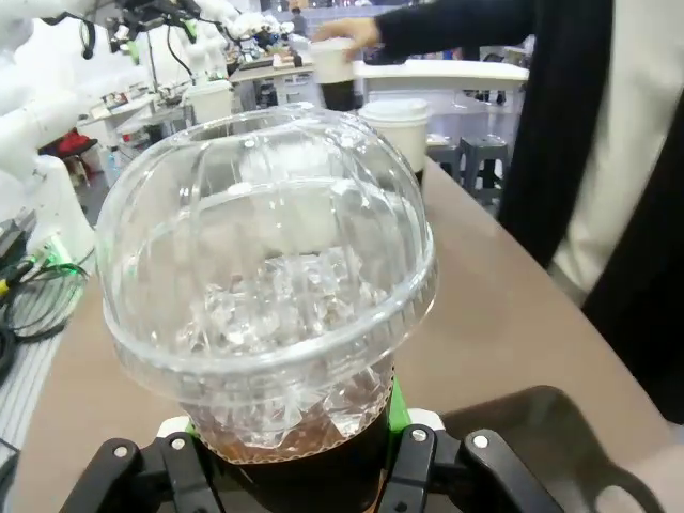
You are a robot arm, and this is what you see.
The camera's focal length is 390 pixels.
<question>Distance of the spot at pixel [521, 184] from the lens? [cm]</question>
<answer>Around 48.1 centimeters.</answer>
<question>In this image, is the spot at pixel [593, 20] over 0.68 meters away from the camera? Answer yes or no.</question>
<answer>No.</answer>
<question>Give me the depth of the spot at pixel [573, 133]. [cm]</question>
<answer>Around 37.9 centimeters.</answer>
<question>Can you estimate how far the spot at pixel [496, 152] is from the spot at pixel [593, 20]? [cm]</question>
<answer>Around 208.3 centimeters.</answer>
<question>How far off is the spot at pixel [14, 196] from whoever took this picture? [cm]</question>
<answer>Around 247.8 centimeters.</answer>
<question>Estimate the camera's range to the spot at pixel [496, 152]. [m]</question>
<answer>Around 2.210 meters.</answer>
